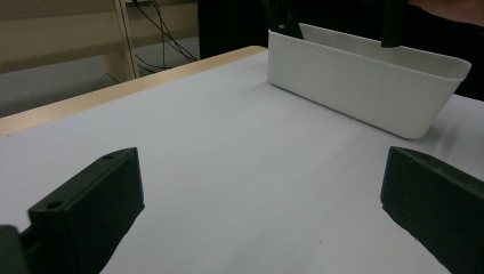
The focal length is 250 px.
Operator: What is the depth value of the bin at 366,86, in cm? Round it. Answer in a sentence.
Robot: The bin at 366,86 has a depth from the camera of 34 centimeters.
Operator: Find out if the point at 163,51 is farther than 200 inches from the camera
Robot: No.
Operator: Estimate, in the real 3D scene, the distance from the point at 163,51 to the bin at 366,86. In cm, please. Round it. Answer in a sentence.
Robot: The distance separating the point at 163,51 and the bin at 366,86 is roughly 176 centimeters.
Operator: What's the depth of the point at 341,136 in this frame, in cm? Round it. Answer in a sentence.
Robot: Measured from the camera, the point at 341,136 is 34 centimeters away.
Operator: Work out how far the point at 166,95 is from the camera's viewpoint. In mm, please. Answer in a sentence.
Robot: The z-distance from the camera to the point at 166,95 is 410 millimeters.
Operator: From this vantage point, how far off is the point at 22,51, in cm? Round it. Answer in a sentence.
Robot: The camera sees the point at 22,51 at a depth of 125 centimeters.
